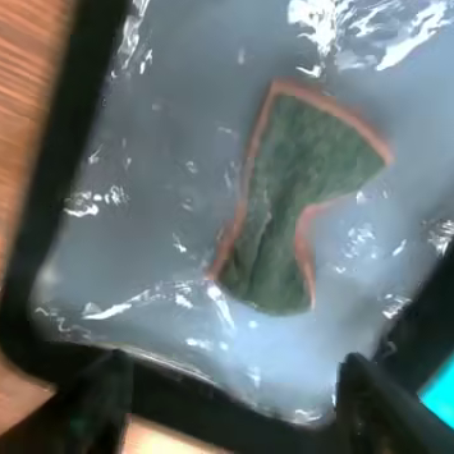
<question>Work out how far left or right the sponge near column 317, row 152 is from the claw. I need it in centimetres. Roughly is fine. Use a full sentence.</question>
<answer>Compared with the fingertips, the sponge near column 317, row 152 sits off to the side by 4 centimetres to the right.</answer>
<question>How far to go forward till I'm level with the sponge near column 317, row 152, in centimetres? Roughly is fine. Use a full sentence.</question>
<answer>The sponge near column 317, row 152 lies ahead of the gripper tips, along the gripper axis, by 10 centimetres.</answer>
